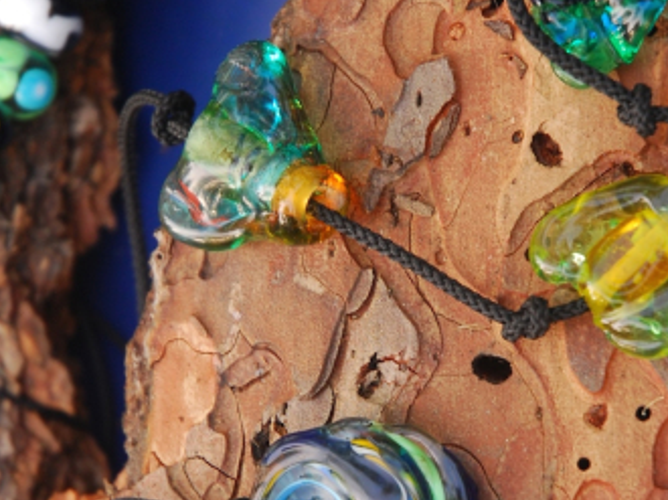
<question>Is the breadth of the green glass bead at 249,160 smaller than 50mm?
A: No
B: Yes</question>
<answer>B</answer>
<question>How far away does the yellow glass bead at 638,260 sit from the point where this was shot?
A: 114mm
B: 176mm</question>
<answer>B</answer>
